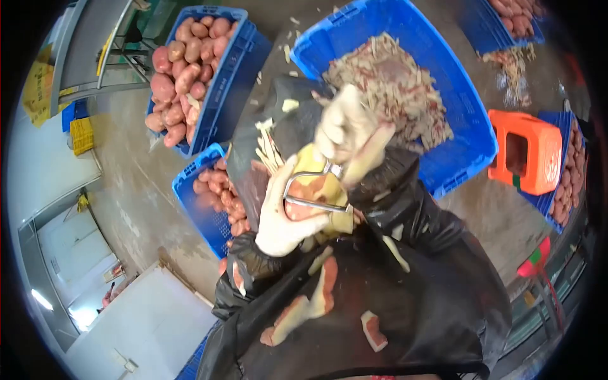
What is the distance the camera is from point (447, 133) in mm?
614

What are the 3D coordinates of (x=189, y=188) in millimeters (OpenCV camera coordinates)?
(-507, 7, 748)

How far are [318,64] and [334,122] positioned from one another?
52.6 cm

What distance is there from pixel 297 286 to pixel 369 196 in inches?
5.95

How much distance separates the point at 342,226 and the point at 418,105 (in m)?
0.57

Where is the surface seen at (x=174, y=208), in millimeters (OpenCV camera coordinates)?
(-949, 163, 1174)

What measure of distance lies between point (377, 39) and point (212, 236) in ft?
3.74

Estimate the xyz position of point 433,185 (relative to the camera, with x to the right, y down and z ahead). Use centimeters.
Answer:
(37.1, -0.4, 47.3)

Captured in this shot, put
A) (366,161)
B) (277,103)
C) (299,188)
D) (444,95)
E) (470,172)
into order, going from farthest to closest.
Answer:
(444,95) → (470,172) → (277,103) → (299,188) → (366,161)

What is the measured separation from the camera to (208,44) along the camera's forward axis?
46.6 cm

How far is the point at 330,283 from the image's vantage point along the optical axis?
0.22 meters

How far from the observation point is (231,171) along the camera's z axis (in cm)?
42.9

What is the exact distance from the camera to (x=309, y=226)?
0.26 metres

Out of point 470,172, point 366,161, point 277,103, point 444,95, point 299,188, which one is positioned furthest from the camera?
point 444,95

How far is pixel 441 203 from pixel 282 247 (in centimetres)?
80.3

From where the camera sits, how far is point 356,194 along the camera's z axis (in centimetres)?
23.5

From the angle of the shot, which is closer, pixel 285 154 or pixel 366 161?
pixel 366 161

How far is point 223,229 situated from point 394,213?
0.84m

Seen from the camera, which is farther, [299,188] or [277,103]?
[277,103]

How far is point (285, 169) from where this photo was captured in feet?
0.96

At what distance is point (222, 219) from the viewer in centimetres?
89.7

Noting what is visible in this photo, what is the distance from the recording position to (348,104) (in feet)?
0.60
